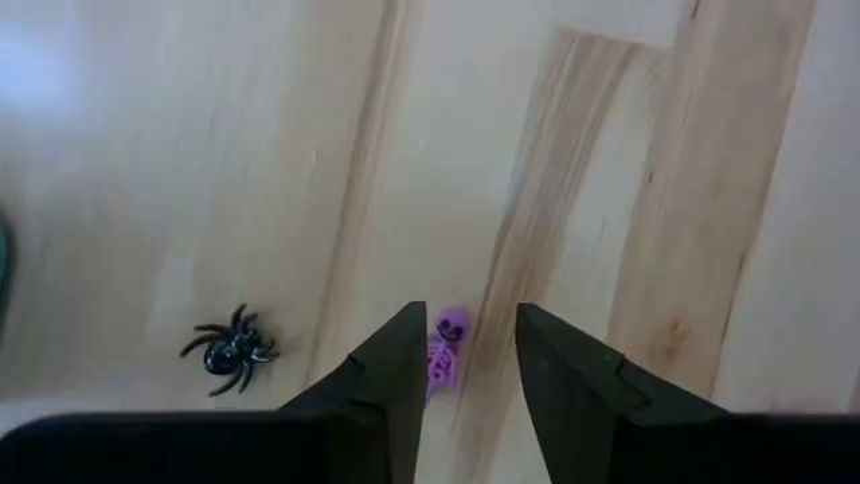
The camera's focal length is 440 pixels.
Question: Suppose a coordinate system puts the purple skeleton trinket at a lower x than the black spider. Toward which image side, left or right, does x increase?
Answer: Left

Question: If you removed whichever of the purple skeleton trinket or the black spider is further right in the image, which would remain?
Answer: The black spider

